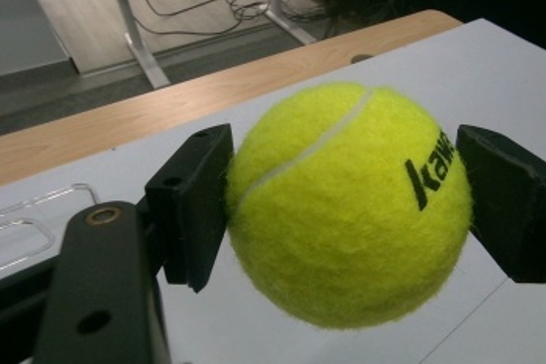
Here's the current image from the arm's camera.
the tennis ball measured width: 66 mm
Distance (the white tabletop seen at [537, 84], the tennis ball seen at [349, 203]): 499 mm
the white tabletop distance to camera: 460 mm
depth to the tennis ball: 77 mm
